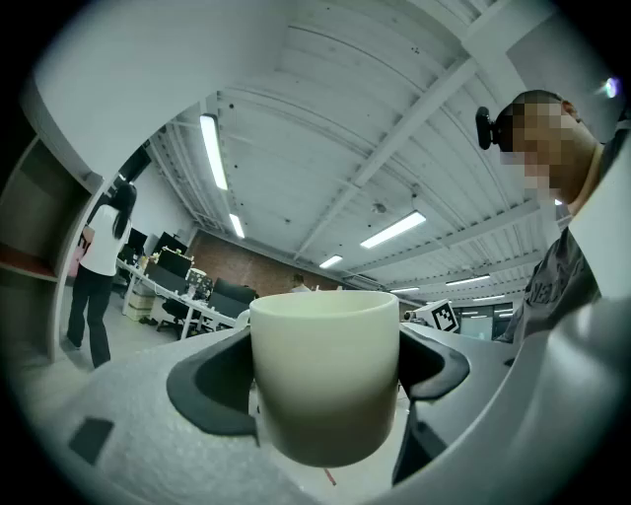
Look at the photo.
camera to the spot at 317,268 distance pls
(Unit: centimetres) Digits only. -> 548.9
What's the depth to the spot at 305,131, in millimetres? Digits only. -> 1383
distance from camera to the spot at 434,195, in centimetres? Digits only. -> 162.5
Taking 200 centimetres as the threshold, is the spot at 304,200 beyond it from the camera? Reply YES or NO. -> YES.
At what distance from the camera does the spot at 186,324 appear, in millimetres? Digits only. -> 1524
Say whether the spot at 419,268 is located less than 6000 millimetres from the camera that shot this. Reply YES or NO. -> YES.
